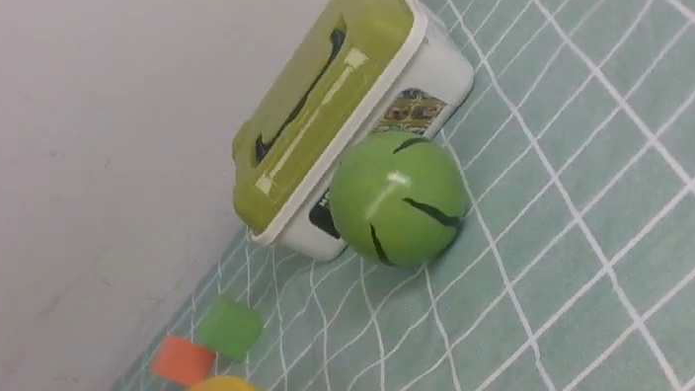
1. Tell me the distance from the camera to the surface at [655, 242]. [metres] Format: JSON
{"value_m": 0.361}
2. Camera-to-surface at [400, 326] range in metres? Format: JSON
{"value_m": 0.498}
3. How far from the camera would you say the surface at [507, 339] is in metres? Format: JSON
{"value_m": 0.410}
